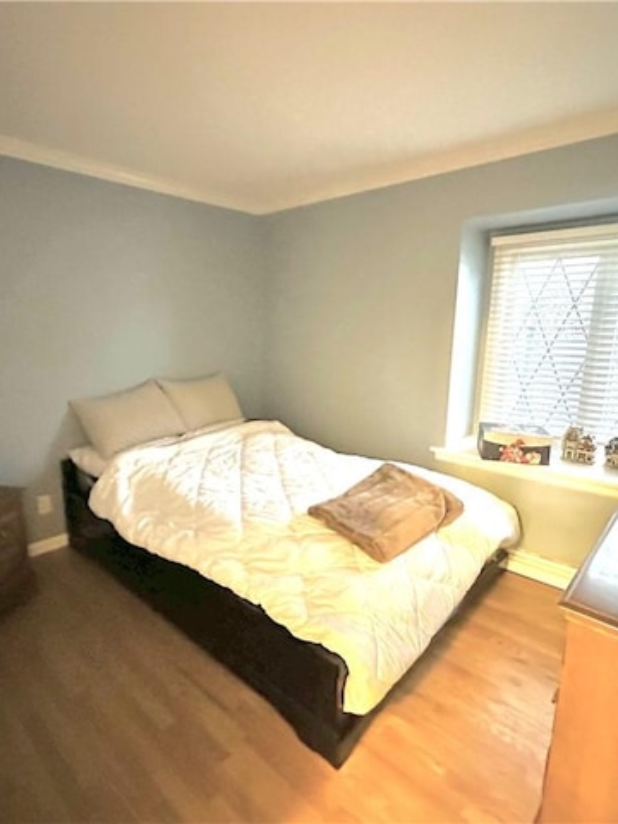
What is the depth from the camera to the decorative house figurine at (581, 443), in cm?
240.0
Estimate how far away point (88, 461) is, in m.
2.535
